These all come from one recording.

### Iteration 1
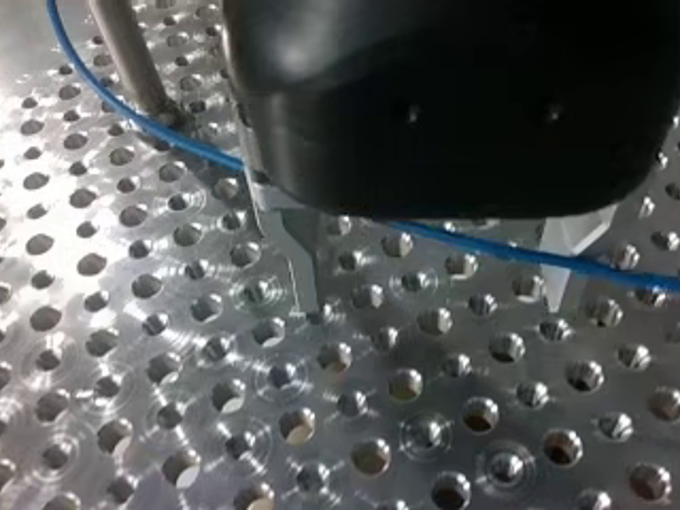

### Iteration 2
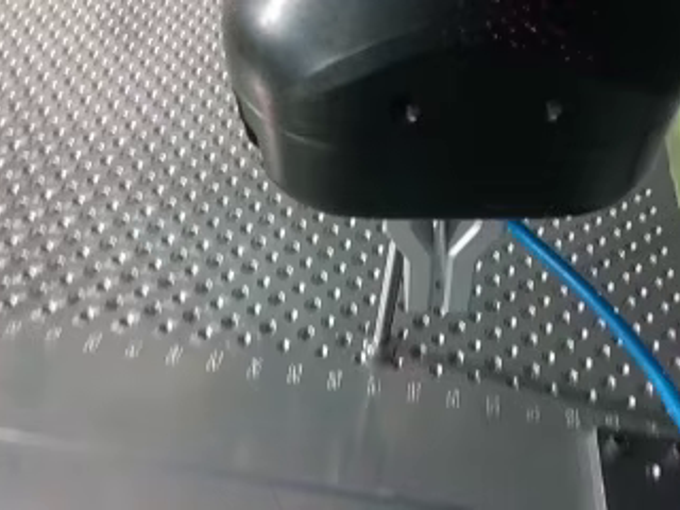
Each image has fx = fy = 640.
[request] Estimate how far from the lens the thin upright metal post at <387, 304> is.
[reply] Around 309 mm.
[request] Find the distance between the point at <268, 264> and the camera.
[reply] Around 372 mm.
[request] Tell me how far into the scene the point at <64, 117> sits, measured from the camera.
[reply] Around 456 mm.
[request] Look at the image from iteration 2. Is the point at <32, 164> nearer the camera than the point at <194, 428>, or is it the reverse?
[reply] The point at <194, 428>.
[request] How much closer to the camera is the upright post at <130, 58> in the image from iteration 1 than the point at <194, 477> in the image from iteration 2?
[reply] 72 mm.
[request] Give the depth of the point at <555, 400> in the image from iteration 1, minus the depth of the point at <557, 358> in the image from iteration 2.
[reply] -183 mm.
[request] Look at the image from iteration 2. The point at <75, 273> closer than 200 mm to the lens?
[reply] No.
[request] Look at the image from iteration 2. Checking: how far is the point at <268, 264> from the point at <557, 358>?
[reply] Around 168 mm.
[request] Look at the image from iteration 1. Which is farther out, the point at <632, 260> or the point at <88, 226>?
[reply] The point at <88, 226>.
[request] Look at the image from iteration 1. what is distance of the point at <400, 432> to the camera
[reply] Around 156 mm.
